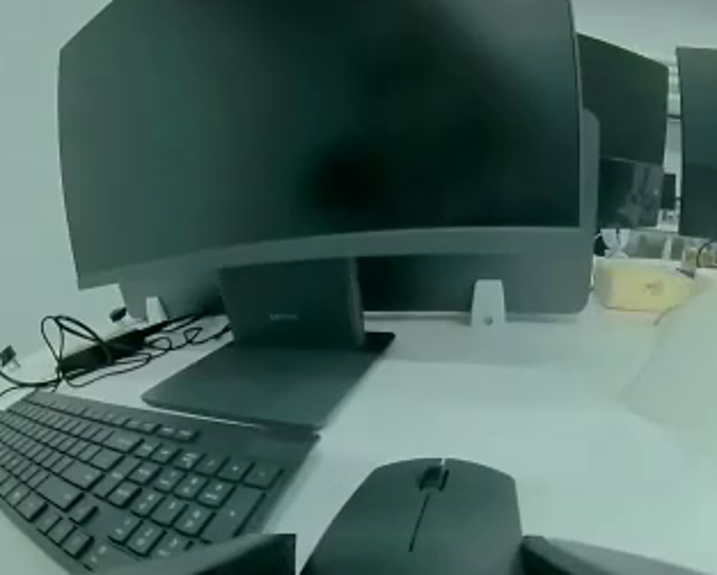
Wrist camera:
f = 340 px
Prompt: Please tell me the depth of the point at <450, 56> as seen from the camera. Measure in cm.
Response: 20.0 cm.

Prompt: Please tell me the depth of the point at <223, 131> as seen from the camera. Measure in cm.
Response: 27.2 cm.

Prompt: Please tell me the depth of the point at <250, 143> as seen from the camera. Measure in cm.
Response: 26.4 cm.

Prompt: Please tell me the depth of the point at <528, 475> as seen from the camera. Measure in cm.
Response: 15.8 cm.

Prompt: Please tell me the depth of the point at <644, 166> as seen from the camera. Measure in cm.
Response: 59.2 cm.

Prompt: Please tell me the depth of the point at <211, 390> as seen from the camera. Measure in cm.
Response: 30.1 cm.

